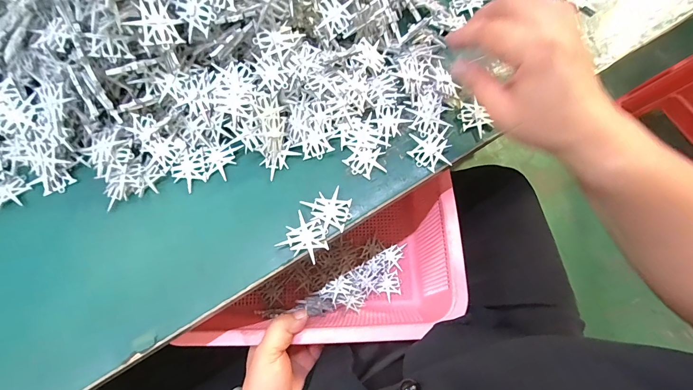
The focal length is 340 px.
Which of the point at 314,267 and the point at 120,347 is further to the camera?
the point at 314,267

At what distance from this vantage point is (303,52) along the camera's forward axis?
0.27 m

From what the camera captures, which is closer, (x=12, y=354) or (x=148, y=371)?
(x=12, y=354)

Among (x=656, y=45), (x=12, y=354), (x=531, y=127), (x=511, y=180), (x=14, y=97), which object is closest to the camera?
(x=531, y=127)

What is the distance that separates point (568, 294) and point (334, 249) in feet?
1.00

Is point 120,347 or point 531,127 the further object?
point 120,347

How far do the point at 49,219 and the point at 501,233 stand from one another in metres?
0.52

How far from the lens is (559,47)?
0.661ft

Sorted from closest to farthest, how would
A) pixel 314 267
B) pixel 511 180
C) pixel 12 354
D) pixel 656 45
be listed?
pixel 12 354
pixel 314 267
pixel 511 180
pixel 656 45

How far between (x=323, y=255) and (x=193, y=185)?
0.17m

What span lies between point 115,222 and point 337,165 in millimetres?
189

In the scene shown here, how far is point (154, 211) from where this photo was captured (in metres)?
0.28

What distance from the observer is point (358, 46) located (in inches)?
11.42

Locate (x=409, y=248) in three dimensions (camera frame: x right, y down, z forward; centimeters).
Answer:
(7.5, 6.4, 39.9)

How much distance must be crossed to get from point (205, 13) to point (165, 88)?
2.79 inches

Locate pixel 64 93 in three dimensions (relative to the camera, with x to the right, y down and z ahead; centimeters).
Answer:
(-22.2, -8.0, 26.4)

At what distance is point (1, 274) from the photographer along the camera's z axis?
0.26 meters

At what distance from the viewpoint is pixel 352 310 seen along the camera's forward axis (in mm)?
361

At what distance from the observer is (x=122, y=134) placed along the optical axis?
0.28 m

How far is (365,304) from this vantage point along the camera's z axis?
371 mm

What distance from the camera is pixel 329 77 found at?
10.98 inches

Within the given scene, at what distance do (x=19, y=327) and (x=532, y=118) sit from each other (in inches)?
15.52

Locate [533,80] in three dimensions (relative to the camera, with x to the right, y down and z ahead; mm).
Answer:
(116, -71, 207)
